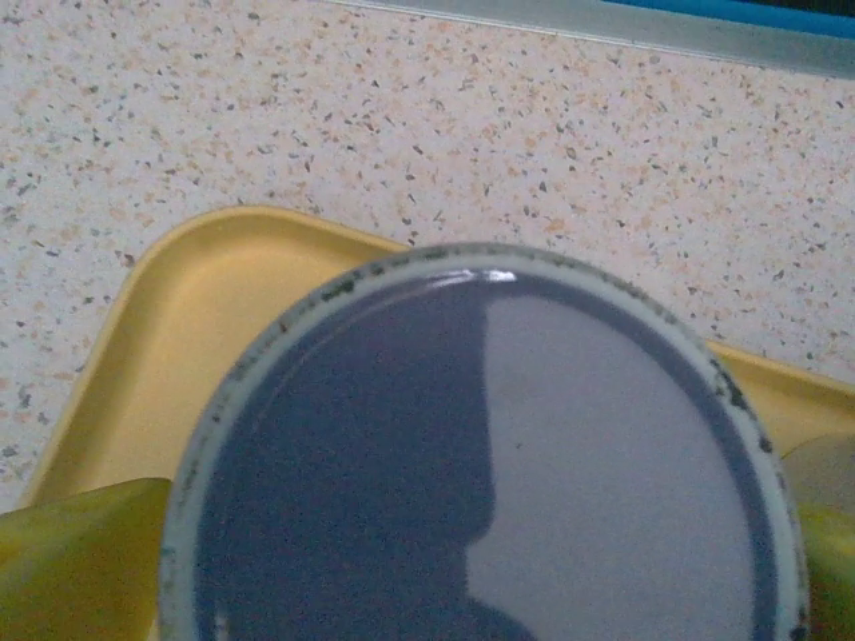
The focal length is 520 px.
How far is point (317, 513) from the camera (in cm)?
6.1
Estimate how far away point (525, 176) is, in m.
0.172
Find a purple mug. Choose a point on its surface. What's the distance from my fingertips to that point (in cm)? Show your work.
Where the fingertips would meet: at (434, 510), depth ≈ 9.3 cm
Purple mug: at (494, 456), depth ≈ 6.2 cm
Forward = object depth - fingertip depth = 6.2 - 9.3 = -3.1 cm
Right of the fingertips ≈ 0.7 cm
Down from the fingertips ≈ -1.8 cm
Straight-line distance = sqrt(forward^2 + right^2 + down^2) = sqrt((-3.1)^2 + 0.7^2 + (-1.8)^2) = 3.7 cm
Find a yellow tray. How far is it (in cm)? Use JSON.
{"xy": [202, 307], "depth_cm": 14.6}
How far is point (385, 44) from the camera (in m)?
0.182
